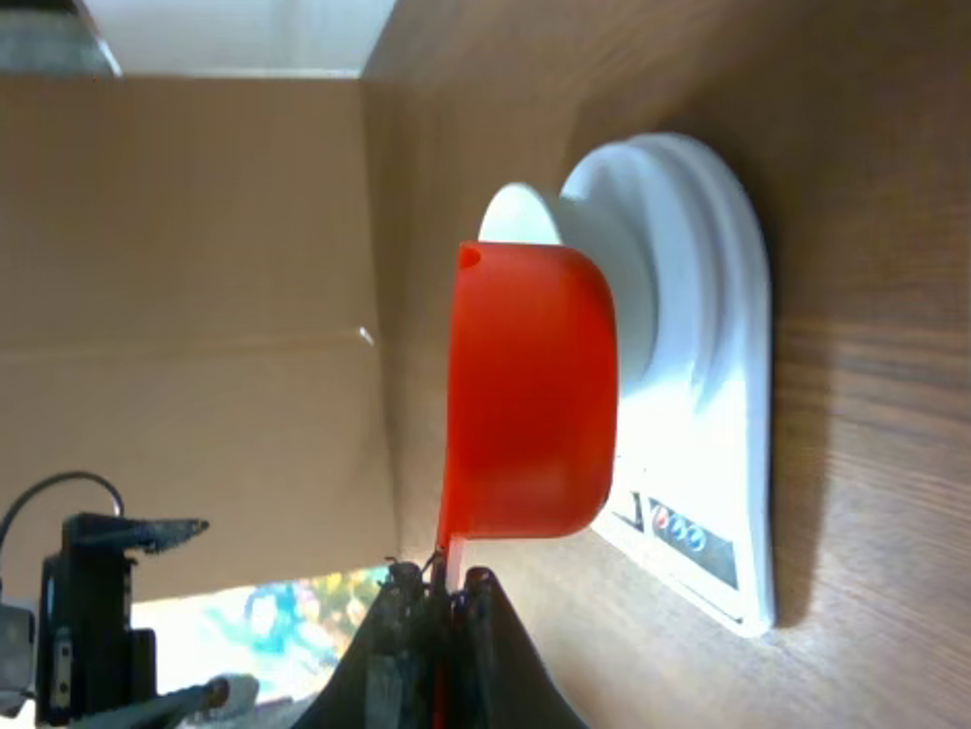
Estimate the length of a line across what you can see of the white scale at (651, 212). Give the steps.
Actual size ≈ 22.6 cm
Opposite edges: (590, 156), (771, 623)
Size in pixels = √((771 − 590)² + (623 − 156)²) = 501 px
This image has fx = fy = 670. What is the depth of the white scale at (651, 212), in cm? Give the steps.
Depth = focal length × actual size ÷ size in pixels = 670 × 22.6 ÷ 501 = 30.2 cm
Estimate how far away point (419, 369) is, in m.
0.883
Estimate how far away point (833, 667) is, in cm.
26.3
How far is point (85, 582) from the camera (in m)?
0.417
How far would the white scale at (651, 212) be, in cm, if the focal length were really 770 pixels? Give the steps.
Depth = focal length × actual size ÷ size in pixels = 770 × 22.6 ÷ 501 = 34.7 cm
